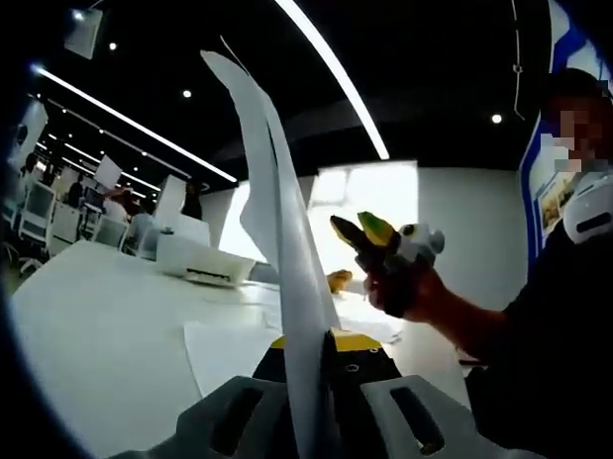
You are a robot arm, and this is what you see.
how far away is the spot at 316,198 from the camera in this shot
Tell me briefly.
Roughly 3.46 m.
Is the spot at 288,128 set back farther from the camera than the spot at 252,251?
Nope.
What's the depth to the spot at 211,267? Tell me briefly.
Around 0.82 m.
